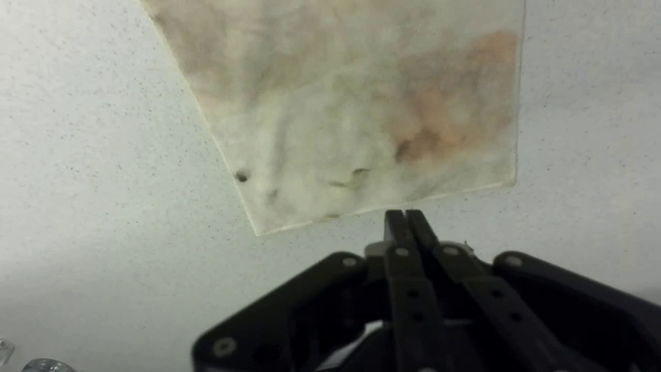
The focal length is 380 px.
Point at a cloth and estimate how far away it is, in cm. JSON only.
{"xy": [331, 103], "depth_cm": 35.1}
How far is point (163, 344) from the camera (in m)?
0.582
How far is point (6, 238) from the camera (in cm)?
44.9
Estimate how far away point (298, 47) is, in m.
0.321
